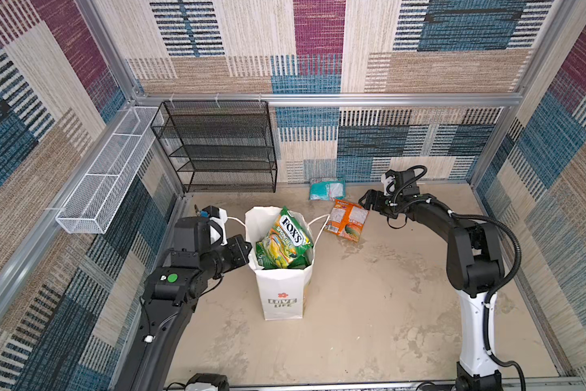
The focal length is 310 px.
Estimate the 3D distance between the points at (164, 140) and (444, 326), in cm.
110.5
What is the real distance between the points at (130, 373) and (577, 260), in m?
1.00
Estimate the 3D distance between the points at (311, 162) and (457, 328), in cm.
75.2
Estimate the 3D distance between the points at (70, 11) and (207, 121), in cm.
42.1
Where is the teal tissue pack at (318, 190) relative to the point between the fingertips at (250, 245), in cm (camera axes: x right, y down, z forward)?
17.2, -17.0, 43.6
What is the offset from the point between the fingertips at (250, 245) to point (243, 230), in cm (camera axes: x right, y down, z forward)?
-1.8, -3.8, 1.3
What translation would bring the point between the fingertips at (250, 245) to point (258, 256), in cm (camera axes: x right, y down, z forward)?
0.2, 4.1, 10.3
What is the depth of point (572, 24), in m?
0.80
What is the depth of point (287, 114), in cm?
104.2
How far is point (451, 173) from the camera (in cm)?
126.7
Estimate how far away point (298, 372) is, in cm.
80.0
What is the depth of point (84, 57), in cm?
76.3
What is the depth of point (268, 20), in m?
0.80
